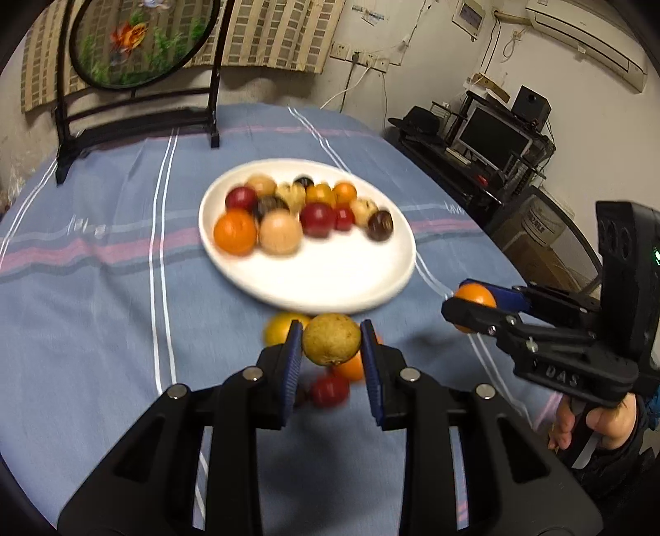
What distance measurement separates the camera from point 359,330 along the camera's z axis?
4.64 inches

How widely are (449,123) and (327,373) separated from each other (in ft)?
5.56

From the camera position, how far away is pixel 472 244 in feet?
1.28

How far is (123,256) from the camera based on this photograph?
21.1 cm

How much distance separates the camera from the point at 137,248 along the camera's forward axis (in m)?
0.22

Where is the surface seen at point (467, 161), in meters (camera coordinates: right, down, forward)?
(0.674, -0.491, 1.034)

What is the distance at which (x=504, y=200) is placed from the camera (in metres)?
0.86

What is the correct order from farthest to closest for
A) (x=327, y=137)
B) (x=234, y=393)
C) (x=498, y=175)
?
(x=498, y=175) > (x=327, y=137) > (x=234, y=393)

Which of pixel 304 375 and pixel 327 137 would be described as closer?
pixel 304 375

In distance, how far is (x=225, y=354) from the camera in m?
0.19

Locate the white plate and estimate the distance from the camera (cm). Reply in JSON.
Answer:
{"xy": [330, 284], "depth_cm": 26.0}

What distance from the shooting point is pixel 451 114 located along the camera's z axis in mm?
1169

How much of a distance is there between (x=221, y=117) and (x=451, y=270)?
23.16 inches

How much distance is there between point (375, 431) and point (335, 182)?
1.079 ft

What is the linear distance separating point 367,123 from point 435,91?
0.53 m

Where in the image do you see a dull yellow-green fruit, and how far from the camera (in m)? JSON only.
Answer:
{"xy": [331, 338], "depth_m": 0.108}

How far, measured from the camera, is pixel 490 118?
1089 millimetres

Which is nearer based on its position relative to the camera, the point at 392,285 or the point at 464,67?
the point at 392,285

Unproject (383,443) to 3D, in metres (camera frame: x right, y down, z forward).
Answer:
(0.043, 0.147, 0.163)
